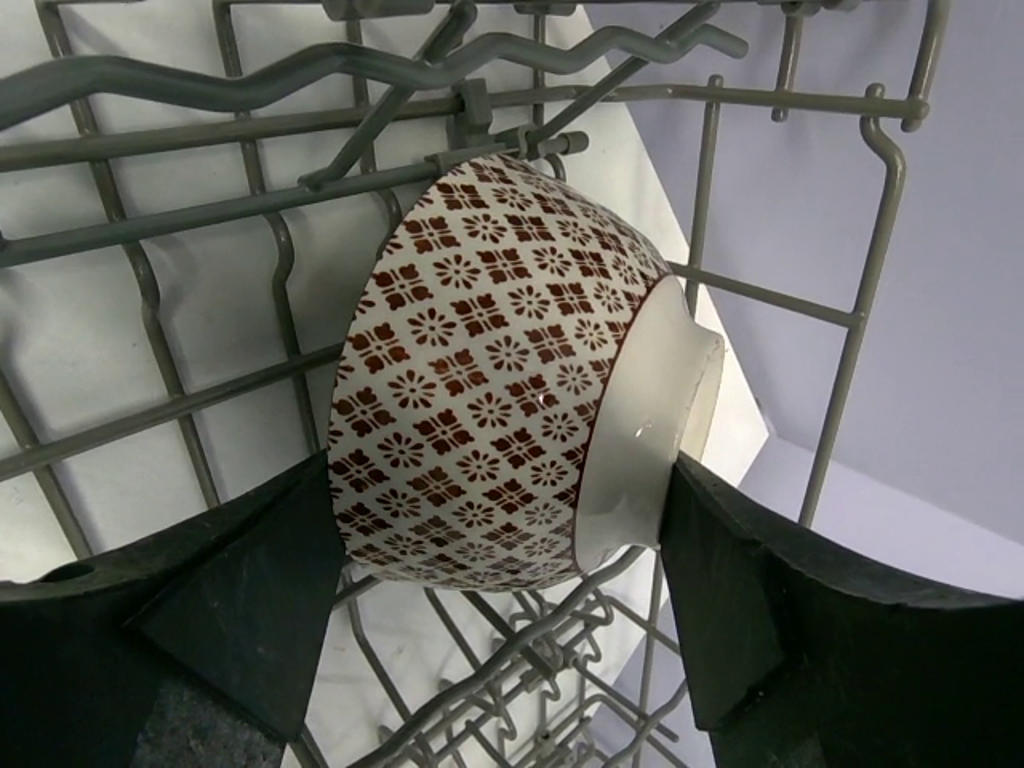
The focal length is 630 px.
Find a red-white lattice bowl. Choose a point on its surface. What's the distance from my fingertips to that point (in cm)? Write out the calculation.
Where the fingertips would meet: pixel (501, 458), depth ≈ 14.9 cm
Red-white lattice bowl: pixel (528, 368), depth ≈ 10.7 cm
Ahead = object depth - fingertip depth = 10.7 - 14.9 = -4.2 cm
Right of the fingertips ≈ 0.6 cm
Down from the fingertips ≈ -2.0 cm
Total distance = √(ahead² + right² + down²) = √((-4.2)² + 0.6² + (-2.0)²) = 4.7 cm
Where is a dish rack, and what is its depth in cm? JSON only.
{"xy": [546, 620], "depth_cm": 18.1}
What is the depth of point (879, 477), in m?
0.406
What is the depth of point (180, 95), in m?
0.072
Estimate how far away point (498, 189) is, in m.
0.119
